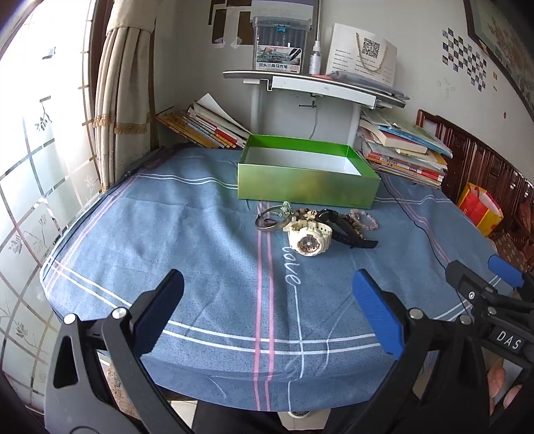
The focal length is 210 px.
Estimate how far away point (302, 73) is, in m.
0.479
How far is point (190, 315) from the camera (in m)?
0.194
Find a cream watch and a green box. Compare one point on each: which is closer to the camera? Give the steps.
Cream watch: at (310, 238), depth ≈ 26.9 cm
Green box: at (279, 169), depth ≈ 34.7 cm
Depths: 26.9 < 34.7
Closer: cream watch
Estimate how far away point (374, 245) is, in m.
0.298
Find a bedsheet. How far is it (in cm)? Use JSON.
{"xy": [267, 327], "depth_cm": 19.3}
